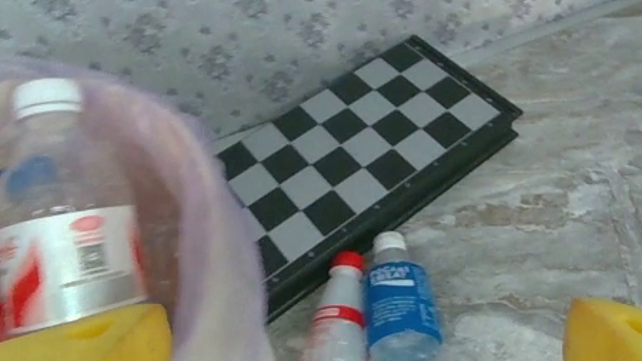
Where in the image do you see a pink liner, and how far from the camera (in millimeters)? (199, 209), 252 millimetres
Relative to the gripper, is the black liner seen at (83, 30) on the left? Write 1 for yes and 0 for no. Not in this picture.
